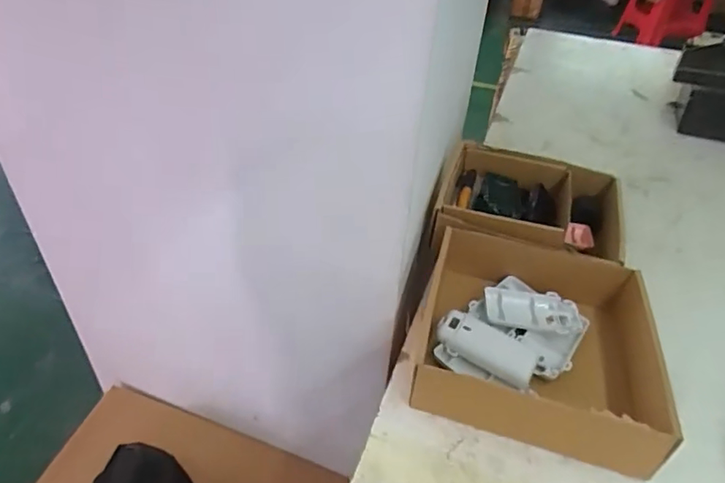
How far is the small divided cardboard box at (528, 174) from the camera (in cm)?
65.0
